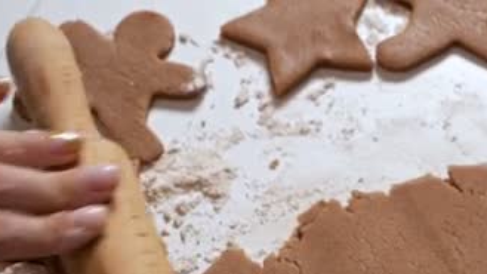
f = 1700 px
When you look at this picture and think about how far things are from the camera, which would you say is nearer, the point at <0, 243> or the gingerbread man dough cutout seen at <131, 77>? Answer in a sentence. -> Of the gingerbread man dough cutout seen at <131, 77> and the point at <0, 243>, the one nearer the lens is the point at <0, 243>.
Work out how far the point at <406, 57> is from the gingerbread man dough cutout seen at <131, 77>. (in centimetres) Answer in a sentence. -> Between the point at <406, 57> and the gingerbread man dough cutout seen at <131, 77>, the distance is 15.3 centimetres.
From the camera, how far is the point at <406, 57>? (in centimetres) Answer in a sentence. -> The distance between the lens and the point at <406, 57> is 94.4 centimetres.
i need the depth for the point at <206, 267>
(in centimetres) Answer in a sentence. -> The estimated depth of the point at <206, 267> from the camera is 87.9 centimetres.
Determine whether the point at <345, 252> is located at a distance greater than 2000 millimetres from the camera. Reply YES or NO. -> NO
